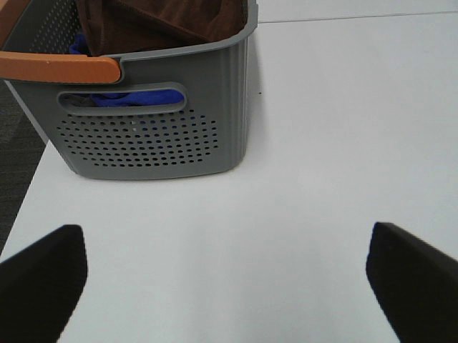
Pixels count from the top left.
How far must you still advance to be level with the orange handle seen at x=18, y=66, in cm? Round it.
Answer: approximately 22 cm
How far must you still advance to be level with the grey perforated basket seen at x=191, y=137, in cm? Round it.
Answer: approximately 28 cm
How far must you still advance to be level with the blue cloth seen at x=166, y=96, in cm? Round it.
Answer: approximately 26 cm
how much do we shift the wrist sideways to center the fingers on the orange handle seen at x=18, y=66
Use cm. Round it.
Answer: 18 cm left
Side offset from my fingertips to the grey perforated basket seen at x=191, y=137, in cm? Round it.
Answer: 4 cm left
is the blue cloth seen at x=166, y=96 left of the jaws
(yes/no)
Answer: yes
